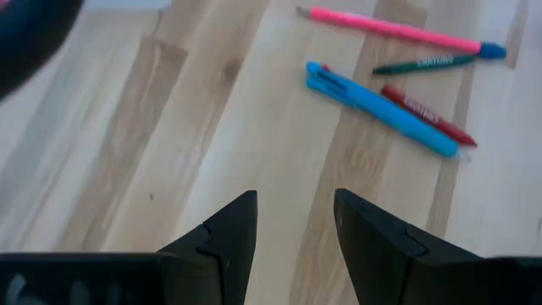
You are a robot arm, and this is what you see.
To point straight at the green pencil @ (423, 61), the robot's hand shifts in its camera picture up.
In the wrist camera view, aligning the jaws with the red crayon @ (428, 114) takes a move of 11.5 cm right and 1.1 cm up.
For alignment with the green pencil @ (423, 61), the direction of travel is right.
